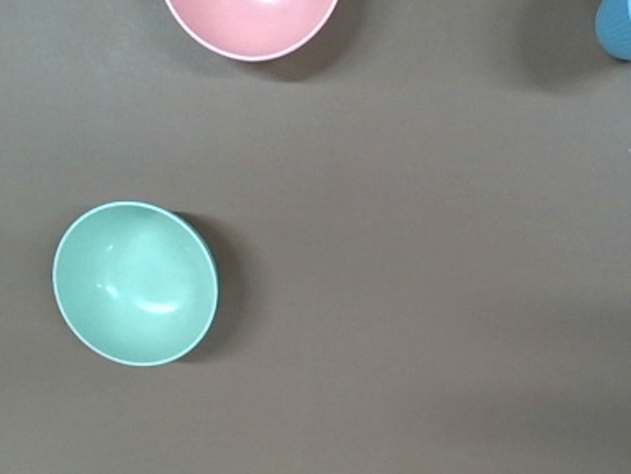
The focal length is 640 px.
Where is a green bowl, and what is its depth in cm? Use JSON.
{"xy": [135, 274], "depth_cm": 55.6}
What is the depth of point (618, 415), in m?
0.564
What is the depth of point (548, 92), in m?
0.498
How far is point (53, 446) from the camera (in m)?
0.613
